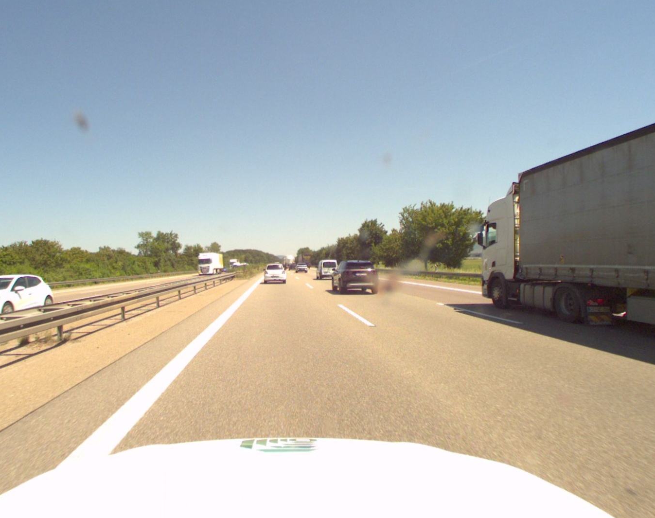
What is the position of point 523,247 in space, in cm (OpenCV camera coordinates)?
(558, -31, 1455)

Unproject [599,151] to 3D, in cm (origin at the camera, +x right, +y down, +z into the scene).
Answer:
(592, -235, 1128)

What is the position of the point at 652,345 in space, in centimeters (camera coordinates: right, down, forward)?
(562, 151, 906)

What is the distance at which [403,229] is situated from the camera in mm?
65097

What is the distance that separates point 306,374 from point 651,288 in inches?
291

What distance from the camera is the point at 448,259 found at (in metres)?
53.5

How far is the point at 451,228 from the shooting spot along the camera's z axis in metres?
52.1

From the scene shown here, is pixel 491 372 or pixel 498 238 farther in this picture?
pixel 498 238

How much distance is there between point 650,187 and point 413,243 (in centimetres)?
5259

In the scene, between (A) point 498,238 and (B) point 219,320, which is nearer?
(B) point 219,320

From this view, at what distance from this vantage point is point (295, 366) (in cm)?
693

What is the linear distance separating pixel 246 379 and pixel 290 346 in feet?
8.37

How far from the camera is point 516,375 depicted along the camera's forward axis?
21.5 ft

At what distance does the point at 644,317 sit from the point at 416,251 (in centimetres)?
5002

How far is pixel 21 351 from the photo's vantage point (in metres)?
7.94

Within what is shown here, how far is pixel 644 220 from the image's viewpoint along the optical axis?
10.1 meters

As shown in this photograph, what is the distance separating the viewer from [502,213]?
1603 cm

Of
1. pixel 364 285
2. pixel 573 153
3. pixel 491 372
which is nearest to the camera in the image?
pixel 491 372

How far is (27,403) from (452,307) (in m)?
13.7

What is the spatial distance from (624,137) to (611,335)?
400 centimetres

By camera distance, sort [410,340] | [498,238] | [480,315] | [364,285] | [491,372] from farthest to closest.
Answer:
[364,285] > [498,238] > [480,315] > [410,340] > [491,372]

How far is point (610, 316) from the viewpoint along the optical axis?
36.1 ft

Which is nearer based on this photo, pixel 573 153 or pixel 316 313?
pixel 573 153
